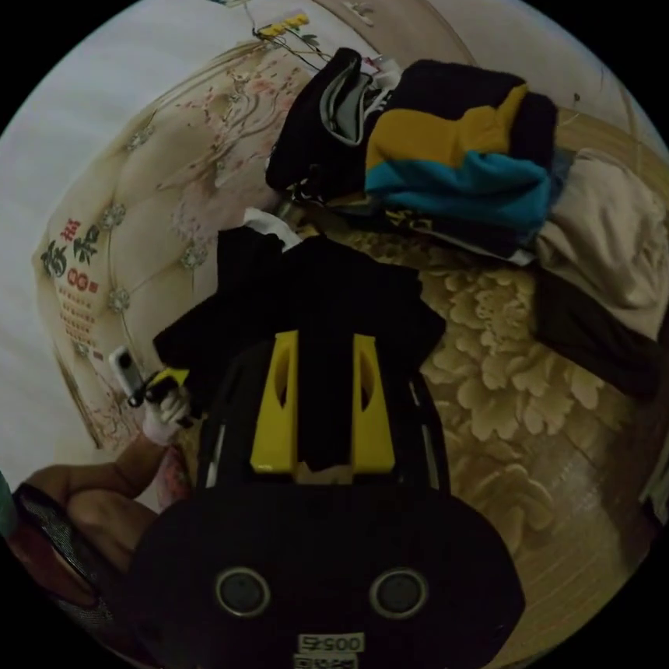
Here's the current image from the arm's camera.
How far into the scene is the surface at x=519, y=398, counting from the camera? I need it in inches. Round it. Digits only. 10
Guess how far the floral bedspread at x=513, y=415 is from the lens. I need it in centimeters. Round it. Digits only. 26
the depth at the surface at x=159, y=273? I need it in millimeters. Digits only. 773
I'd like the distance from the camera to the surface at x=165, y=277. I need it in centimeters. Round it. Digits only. 80
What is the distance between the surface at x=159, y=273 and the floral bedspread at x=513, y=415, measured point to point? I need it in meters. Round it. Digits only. 1.25
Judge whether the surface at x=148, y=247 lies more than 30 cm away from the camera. yes
